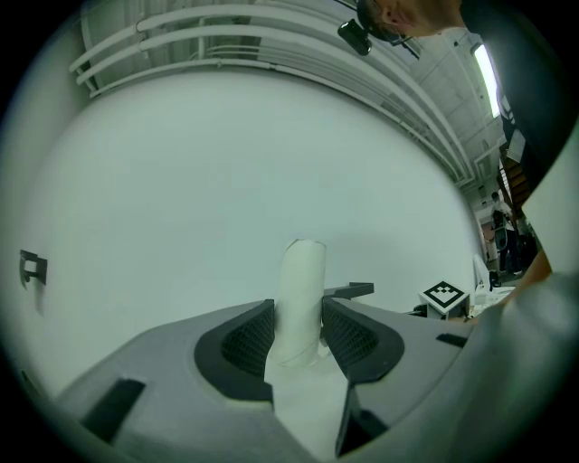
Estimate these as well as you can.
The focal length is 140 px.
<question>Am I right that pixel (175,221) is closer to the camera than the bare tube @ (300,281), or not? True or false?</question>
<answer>false</answer>
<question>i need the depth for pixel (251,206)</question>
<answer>325 millimeters</answer>
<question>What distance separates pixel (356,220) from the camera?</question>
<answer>418 millimeters</answer>
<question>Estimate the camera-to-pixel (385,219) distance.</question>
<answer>474 millimeters</answer>
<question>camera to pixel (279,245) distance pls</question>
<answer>317 millimeters</answer>
